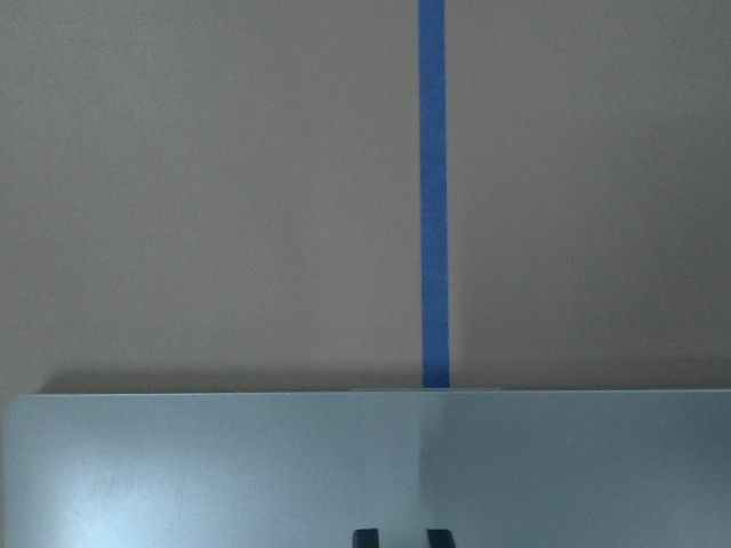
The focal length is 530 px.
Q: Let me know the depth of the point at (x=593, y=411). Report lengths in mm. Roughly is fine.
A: 187 mm
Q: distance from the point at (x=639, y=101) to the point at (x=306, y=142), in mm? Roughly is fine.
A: 125 mm
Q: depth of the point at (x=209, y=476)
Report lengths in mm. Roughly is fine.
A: 191 mm
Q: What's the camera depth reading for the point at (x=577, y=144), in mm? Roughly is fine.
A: 197 mm
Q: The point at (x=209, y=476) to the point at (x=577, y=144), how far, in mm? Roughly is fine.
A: 181 mm
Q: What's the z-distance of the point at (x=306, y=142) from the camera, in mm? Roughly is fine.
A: 202 mm
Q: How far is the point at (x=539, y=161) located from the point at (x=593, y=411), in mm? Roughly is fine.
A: 92 mm
